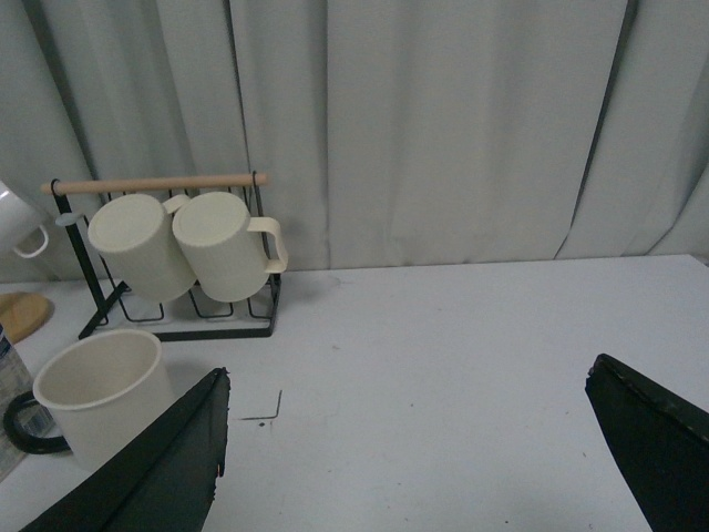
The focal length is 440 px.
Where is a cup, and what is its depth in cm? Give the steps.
Location: (129, 229)
Edge pixels: (130, 194), (149, 300)
Span in the image = √((149 − 130)² + (300 − 194)²) = 108 px
Real span ≈ 11.5 cm
Distance from the camera = focal length × real span / span in the image = 440 × 11.5 / 108 = 46.9 cm
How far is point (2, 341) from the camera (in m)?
0.36
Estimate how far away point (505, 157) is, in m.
0.55
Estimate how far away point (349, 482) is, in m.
0.36
